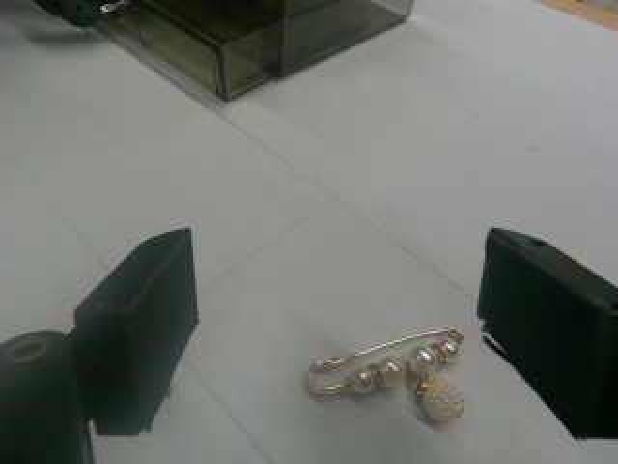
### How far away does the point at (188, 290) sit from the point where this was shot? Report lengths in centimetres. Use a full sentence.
From where the picture was taken, the point at (188, 290) is about 9.3 cm away.

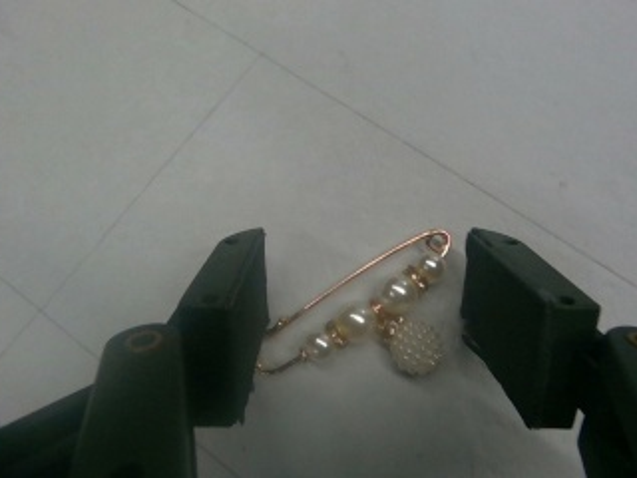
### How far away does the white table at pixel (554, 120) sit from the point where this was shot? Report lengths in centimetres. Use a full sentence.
From where the picture was taken, the white table at pixel (554, 120) is about 12.1 cm away.

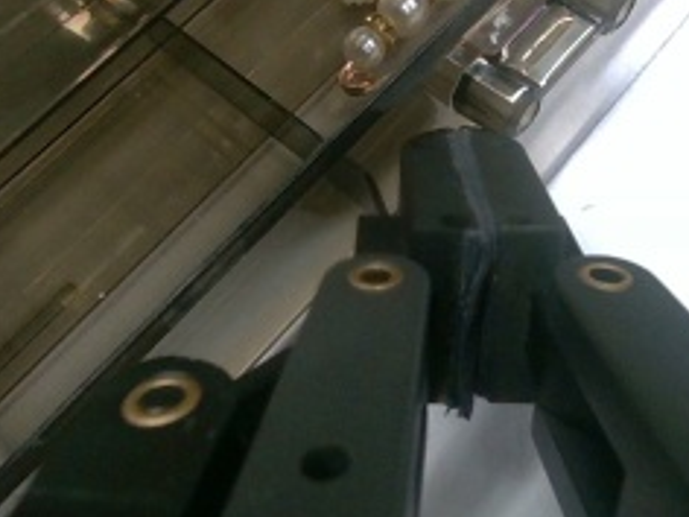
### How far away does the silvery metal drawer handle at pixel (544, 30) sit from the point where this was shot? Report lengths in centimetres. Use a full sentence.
From where the picture was taken, the silvery metal drawer handle at pixel (544, 30) is about 9.8 cm away.

